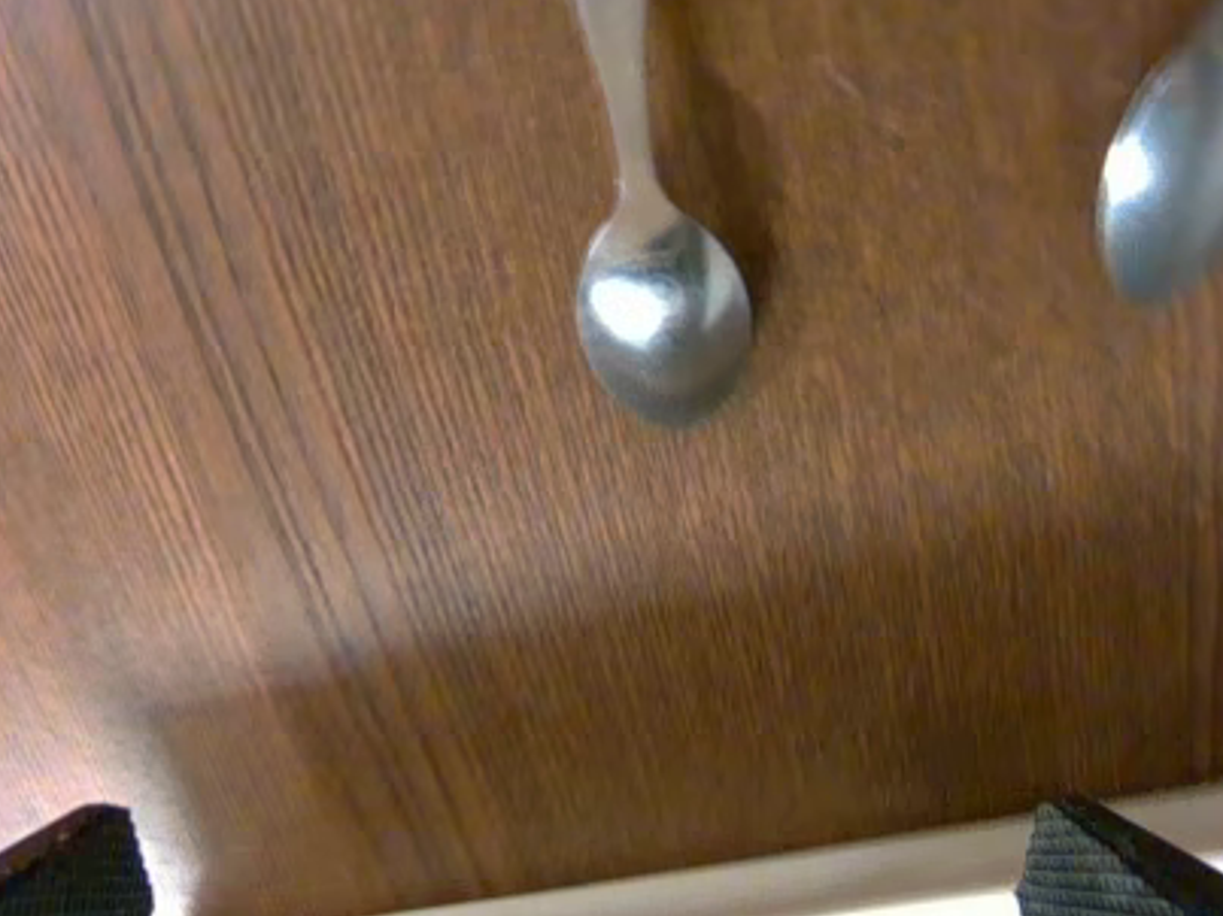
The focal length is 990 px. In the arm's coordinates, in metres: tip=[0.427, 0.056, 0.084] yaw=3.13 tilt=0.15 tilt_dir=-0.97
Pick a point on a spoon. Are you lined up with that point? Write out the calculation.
Spoon: pixel (1212, 125)
Going straight down, the gripper lands at: (630, 522)
Offset right in the picture ≈ 0.084 m
Offset up in the picture ≈ 0.070 m
Picture right, in the arm's axes = (cos(yaw), sin(yaw)) = (cos(3.13), sin(3.13)) = (-1.000, 0.012)
Picture up, in the arm's axes = (-sin(yaw), cos(yaw)) = (-0.012, -1.000)
Move = offset right × picture right + offset up × picture up = 0.084 × (-1.000, 0.012) + 0.070 × (-0.012, -1.000) = (-0.085, -0.069) m
Goal = tip + move = (0.427, 0.056) + (-0.085, -0.069) = (0.342, -0.013) m
Distance to move = √((-0.085)² + (-0.069)²) = 0.109 m
Lined up (within 0.02 m)? 0.109 ≥ 0.02, so no
